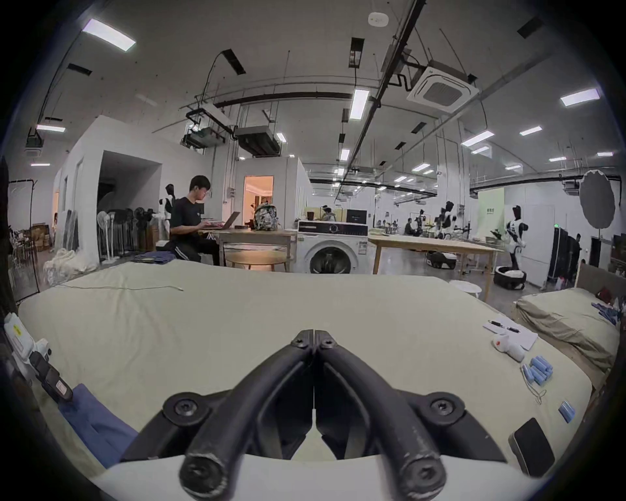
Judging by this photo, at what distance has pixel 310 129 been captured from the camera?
23.911 feet

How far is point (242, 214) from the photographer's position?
252.79 inches

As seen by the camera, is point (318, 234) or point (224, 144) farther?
point (224, 144)

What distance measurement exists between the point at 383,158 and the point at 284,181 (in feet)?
17.324

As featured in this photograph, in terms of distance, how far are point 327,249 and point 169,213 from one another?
11.627ft

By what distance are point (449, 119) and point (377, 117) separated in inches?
118.39

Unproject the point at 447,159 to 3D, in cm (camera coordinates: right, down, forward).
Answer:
(480.5, -324.8, 493.7)

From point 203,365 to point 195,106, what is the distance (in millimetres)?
6357

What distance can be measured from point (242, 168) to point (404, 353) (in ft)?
23.961

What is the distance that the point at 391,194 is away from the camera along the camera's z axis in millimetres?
7512

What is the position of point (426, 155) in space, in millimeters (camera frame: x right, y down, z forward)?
(4778, -4008, 6207)

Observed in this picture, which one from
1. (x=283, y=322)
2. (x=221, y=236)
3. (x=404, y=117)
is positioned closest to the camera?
(x=283, y=322)

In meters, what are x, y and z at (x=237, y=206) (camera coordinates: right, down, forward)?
(-2.833, -1.628, 6.446)

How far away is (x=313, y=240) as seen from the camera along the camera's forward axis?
1.511 metres

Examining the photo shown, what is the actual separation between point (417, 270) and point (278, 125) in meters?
7.699

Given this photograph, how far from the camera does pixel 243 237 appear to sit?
65.77 inches

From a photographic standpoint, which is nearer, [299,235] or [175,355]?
[175,355]

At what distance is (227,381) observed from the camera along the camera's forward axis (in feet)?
0.894

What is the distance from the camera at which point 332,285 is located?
84.7 cm

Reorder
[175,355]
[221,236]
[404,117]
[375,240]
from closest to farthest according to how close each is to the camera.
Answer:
1. [175,355]
2. [375,240]
3. [221,236]
4. [404,117]

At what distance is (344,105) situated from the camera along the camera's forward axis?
5.441 meters

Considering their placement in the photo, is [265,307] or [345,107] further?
[345,107]

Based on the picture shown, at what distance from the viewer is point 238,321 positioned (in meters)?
0.486
